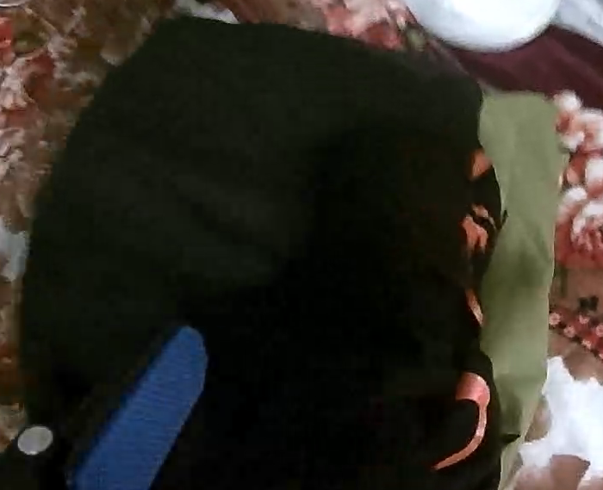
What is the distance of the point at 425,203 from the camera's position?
248 millimetres

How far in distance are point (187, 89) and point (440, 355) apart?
19.8 cm

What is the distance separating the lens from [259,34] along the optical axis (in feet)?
1.023

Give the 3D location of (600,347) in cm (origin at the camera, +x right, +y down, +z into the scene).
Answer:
(19.3, 7.3, 30.5)

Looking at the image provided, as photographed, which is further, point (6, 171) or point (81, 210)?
point (6, 171)

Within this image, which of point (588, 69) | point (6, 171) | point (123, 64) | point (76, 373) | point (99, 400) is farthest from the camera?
point (6, 171)

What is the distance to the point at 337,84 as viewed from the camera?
28.6 cm

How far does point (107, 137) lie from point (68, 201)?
0.143 ft

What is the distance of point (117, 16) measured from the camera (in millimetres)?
678

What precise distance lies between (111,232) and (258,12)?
17.81 inches

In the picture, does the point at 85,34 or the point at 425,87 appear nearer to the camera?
the point at 425,87

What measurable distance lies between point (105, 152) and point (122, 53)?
426 mm

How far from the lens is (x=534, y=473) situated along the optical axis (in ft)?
0.960

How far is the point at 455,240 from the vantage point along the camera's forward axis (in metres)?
0.248

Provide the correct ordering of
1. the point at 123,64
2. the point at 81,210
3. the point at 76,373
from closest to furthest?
the point at 76,373 < the point at 81,210 < the point at 123,64

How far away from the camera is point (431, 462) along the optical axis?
207 mm

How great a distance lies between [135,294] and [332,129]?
130mm

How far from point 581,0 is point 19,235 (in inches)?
25.96

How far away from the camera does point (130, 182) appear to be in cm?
27.2

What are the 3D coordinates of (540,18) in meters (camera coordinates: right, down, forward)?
(0.221, -0.215, 0.430)

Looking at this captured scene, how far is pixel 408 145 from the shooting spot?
264 mm

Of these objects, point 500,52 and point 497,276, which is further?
point 500,52

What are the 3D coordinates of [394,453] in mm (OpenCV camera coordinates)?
(34, 84, 199)
